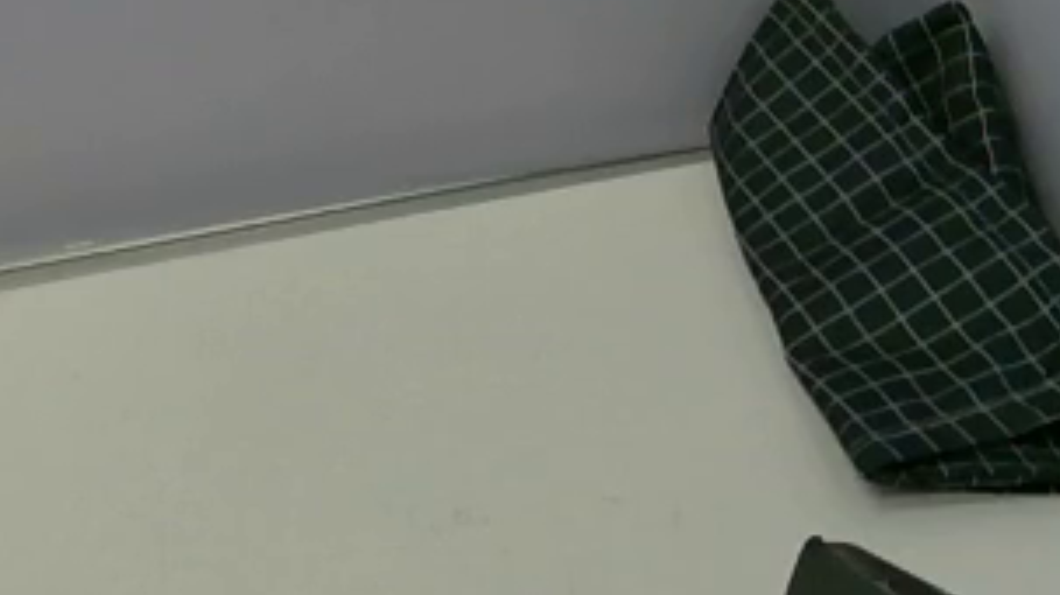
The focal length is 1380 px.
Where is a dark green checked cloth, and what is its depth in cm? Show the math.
Position in the image: (932, 274)
Opposite edges: (792, 362), (1048, 224)
Apparent span = sqrt((1048 - 792)**2 + (362 - 224)**2) = 291 px
True span ~ 13.2 cm
Depth = focal length * true span / apparent span = 1380 * 13.2 / 291 = 62.6 cm
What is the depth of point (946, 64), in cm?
68.5
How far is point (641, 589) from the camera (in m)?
0.552
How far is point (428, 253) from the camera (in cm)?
74.8
